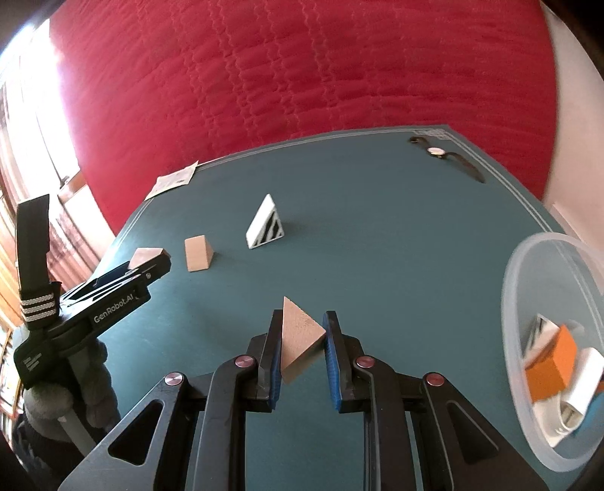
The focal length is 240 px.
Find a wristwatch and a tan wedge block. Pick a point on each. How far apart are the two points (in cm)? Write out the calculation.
Wristwatch: pixel (446, 155), depth ≈ 31.0 cm
Tan wedge block: pixel (197, 252), depth ≈ 25.1 cm
Gap in the image plane ≈ 39.5 cm
Depth gap = 31.0 − 25.1 = 5.9 cm
Straight-line distance = √(gap in the image plane² + depth gap²) = √(39.5² + 5.9²) = 39.9 cm
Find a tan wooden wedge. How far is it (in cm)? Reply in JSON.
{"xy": [300, 338], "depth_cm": 10.1}
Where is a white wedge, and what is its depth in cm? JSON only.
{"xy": [266, 223], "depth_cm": 24.2}
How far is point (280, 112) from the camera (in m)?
0.463
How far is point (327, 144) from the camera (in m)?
0.428
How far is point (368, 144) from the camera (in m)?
0.395
